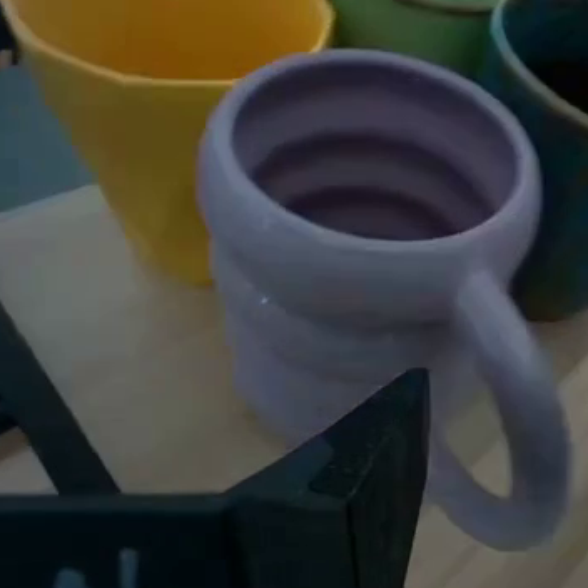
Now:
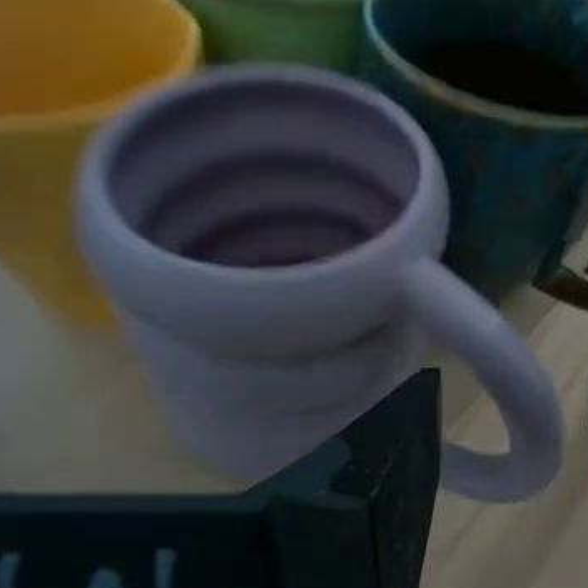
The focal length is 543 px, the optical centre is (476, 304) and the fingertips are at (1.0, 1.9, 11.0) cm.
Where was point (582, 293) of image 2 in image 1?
out of view
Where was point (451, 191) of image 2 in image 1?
[545, 202]
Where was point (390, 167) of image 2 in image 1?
[487, 170]
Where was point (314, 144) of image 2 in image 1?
[425, 135]
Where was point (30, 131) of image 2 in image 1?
[176, 91]
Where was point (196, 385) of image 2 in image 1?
[269, 338]
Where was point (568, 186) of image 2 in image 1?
out of view
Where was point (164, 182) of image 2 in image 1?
[283, 142]
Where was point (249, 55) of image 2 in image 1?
[378, 47]
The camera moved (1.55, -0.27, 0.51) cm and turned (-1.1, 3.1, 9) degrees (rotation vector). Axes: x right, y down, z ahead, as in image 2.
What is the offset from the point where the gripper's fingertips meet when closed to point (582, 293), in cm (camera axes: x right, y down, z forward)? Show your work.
Match in image 1: out of view, so can't triangulate
Estimated depth ≈ 21.3 cm
Right of the camera = (x - centre x) × depth / focal length = (582 - 476) × 21.3 / 543 = 4.2 cm
Down from the camera = (y - centre y) × depth / focal length = (293 - 304) × 21.3 / 543 = -0.4 cm
Offset = (right, down, depth) - fingertips = (4.2, -0.4, 21.3) - (1.0, 1.9, 11.0) = (3.2, -2.3, 10.3) cm
If I closed now, would that point be between the fingertips? no
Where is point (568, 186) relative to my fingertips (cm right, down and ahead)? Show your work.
Match in image 1: out of view, so can't triangulate
Estimated depth ≈ 16.4 cm
Right of the camera = (x - centre x) × depth / focal length = (568 - 476) × 16.4 / 543 = 2.8 cm
Down from the camera = (y - centre y) × depth / focal length = (186 - 304) × 16.4 / 543 = -3.6 cm
Offset = (right, down, depth) - fingertips = (2.8, -3.6, 16.4) - (1.0, 1.9, 11.0) = (1.8, -5.5, 5.4) cm
If I closed now, would that point be between the fingertips? no
